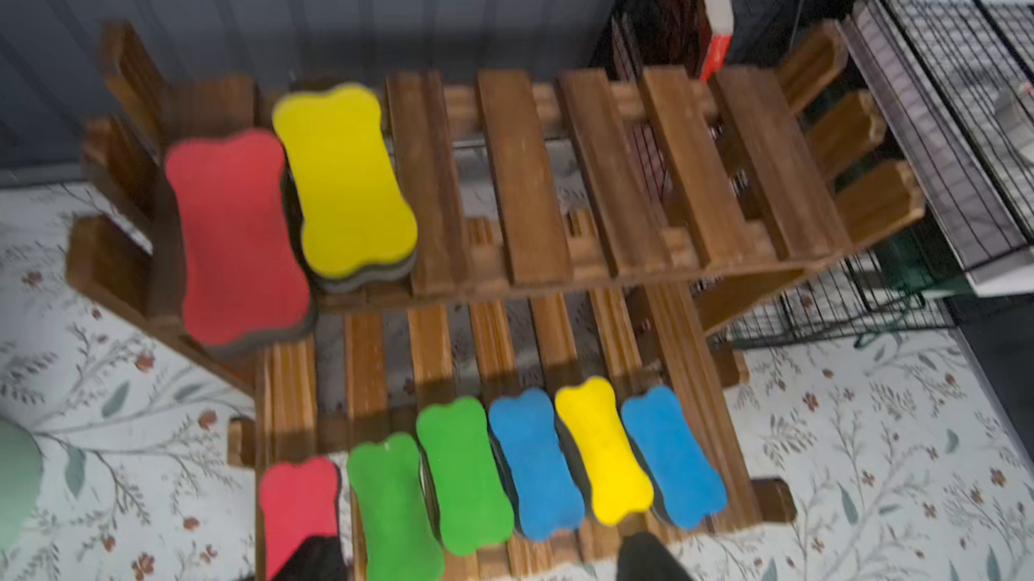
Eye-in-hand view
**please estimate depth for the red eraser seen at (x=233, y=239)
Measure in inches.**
That's 5.9 inches.

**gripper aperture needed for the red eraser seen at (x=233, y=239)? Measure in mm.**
That'd be about 31 millimetres.

